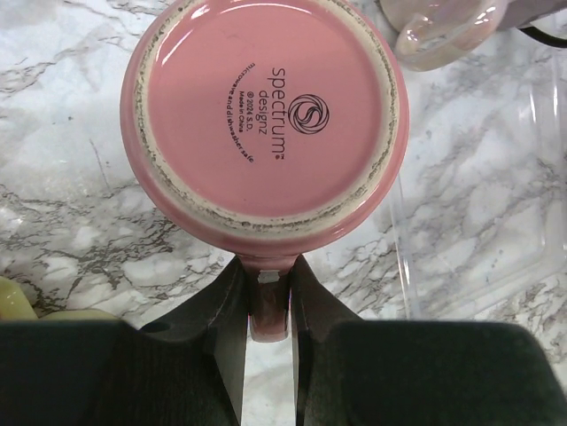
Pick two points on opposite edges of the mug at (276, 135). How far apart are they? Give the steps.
Real size ≈ 7.9 cm
Edge pixels: (167, 216), (390, 51)
Size in the image = √((390 - 167)² + (216 - 51)²) = 277 px
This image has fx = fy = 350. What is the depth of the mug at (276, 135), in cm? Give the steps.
Depth = focal length · real size / size in the image = 350 · 7.9 / 277 = 10.0 cm
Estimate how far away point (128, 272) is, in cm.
23.2
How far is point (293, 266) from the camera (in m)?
0.122
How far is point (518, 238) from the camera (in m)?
0.395
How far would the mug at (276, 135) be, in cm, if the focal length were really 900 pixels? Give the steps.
Depth = focal length · real size / size in the image = 900 · 7.9 / 277 = 25.7 cm
